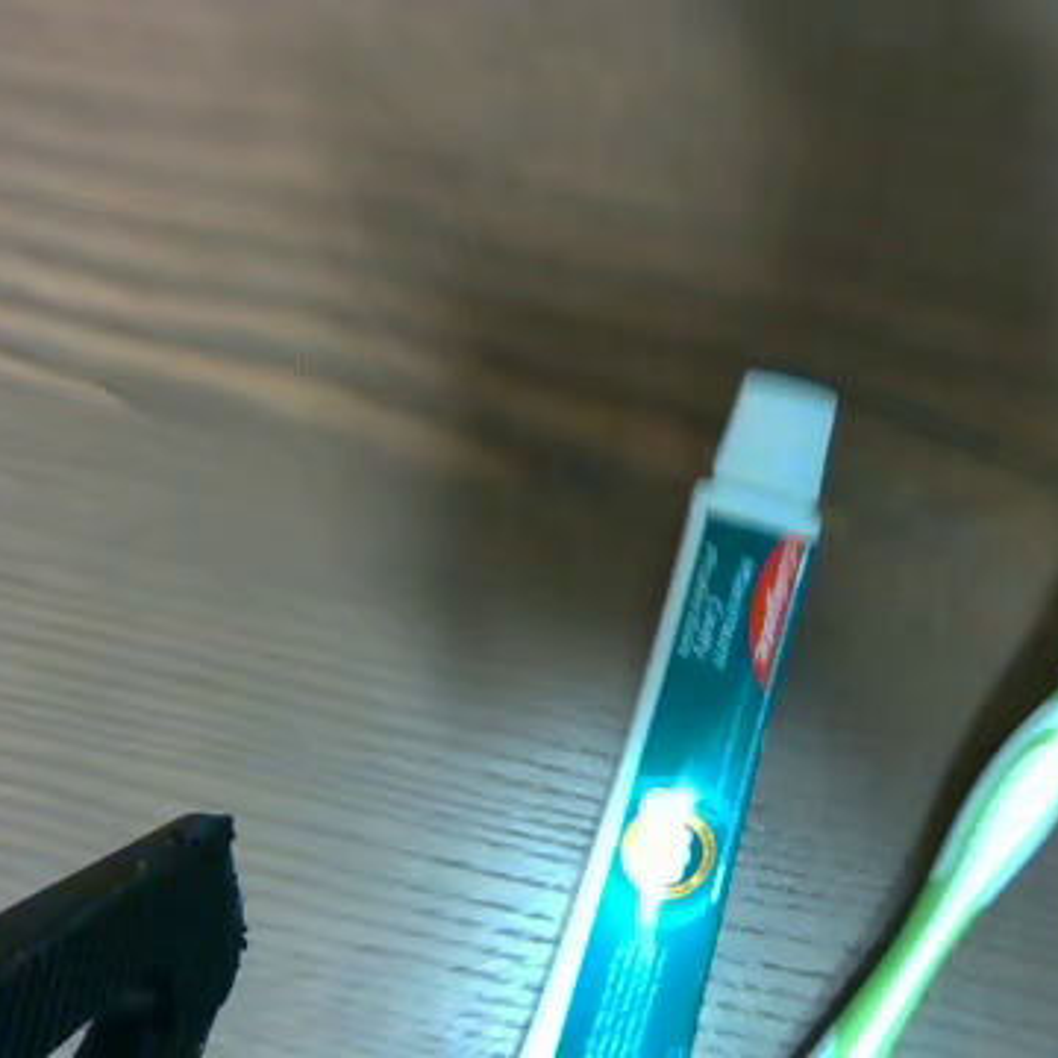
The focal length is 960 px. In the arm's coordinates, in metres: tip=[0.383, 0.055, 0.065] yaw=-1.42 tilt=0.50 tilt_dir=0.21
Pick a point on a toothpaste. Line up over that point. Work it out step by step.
Toothpaste: at (621, 997)
Spot straight below the gripper: (679, 757)
Offset right in the image: about -0.009 m
Offset up in the image: about -0.041 m
Image right, in the arm's axes = (cos(yaw), sin(yaw)) = (cos(-1.42), sin(-1.42)) = (0.150, -0.989)
Image up, in the arm's axes = (-sin(yaw), cos(yaw)) = (0.989, 0.150)
Move = offset right * image right + offset up * image up = -0.009 * (0.150, -0.989) + (-0.041) * (0.989, 0.150) = (-0.042, 0.003) m
Target = tip + move = (0.383, 0.055) + (-0.042, 0.003) = (0.341, 0.058) m
Length of the move = sqrt((-0.042)^2 + 0.003^2) = 0.042 m
Lined up before the move (within 0.02 m)? 0.042 >= 0.02, so no
